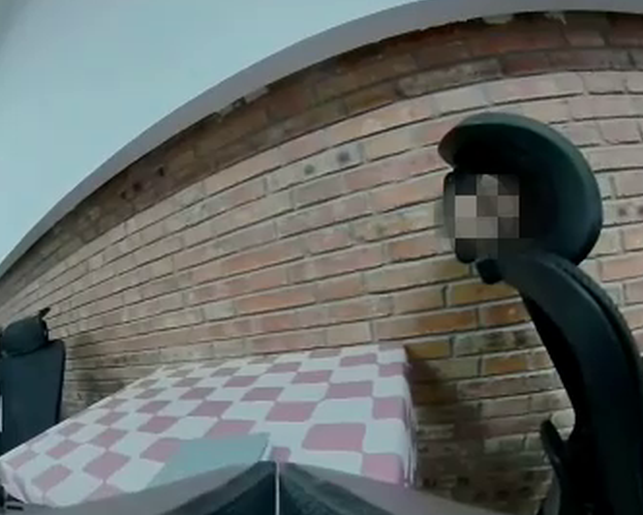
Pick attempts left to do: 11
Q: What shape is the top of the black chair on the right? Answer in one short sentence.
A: Its top is rounded and curved.
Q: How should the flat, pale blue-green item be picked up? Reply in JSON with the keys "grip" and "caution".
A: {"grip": "pinch it gently by one edge", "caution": "avoid dragging the cloth along with it"}
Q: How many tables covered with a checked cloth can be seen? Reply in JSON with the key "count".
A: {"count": 1}
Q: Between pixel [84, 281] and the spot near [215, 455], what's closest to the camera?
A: The spot near [215, 455] is nearer the lens.
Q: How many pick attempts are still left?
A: 11 pick attempts
